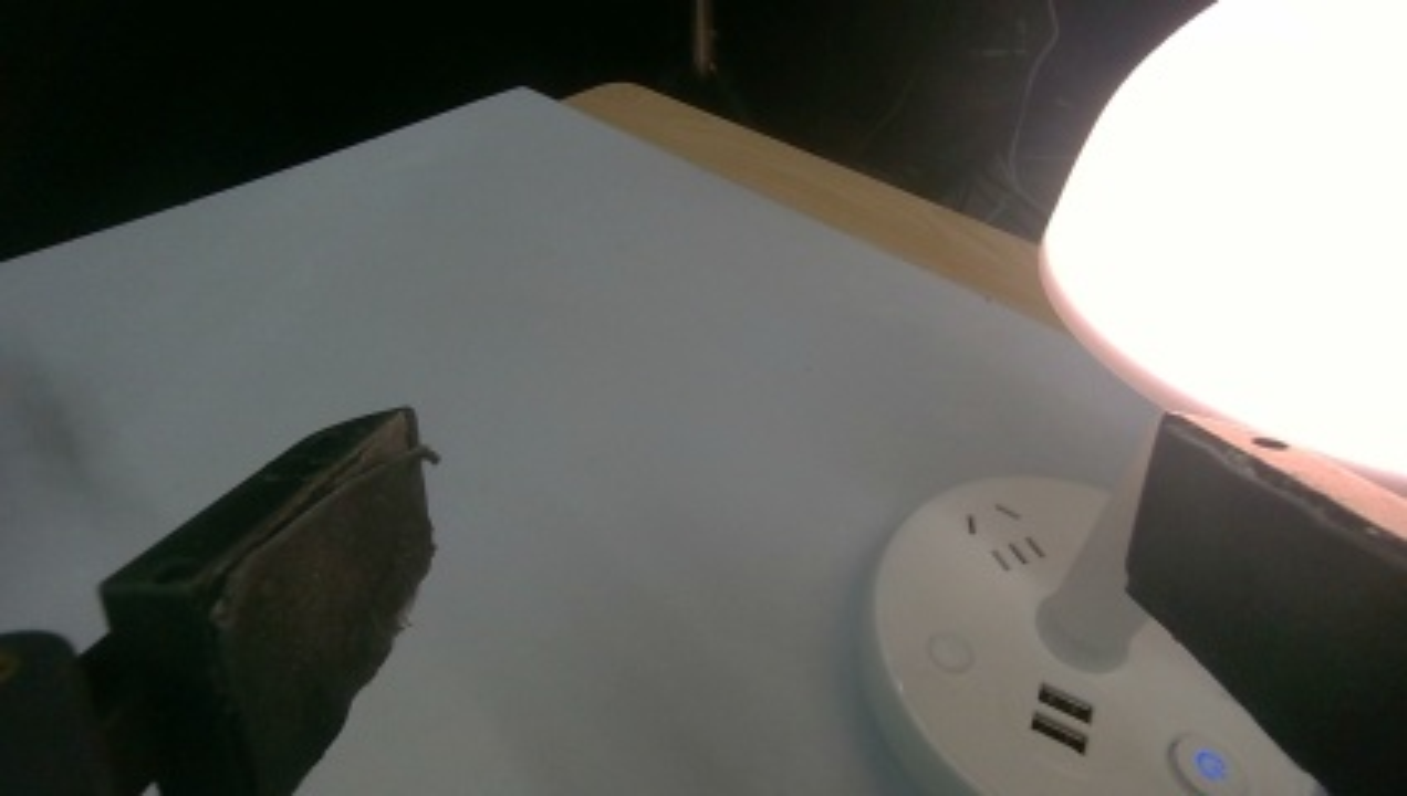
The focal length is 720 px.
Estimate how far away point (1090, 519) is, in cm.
22.7
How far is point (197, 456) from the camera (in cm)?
29.0
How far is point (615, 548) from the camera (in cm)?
25.7
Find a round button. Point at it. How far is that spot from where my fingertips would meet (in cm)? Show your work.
Where the fingertips would meet: pixel (759, 439), depth ≈ 11.2 cm
Round button: pixel (1209, 754), depth ≈ 17.6 cm
Forward = object depth − fingertip depth = 17.6 − 11.2 = 6.4 cm
Right of the fingertips ≈ 11.6 cm
Down from the fingertips ≈ 8.1 cm
Total distance = √(forward² + right² + down²) = √(6.4² + 11.6² + 8.1²) = 15.5 cm
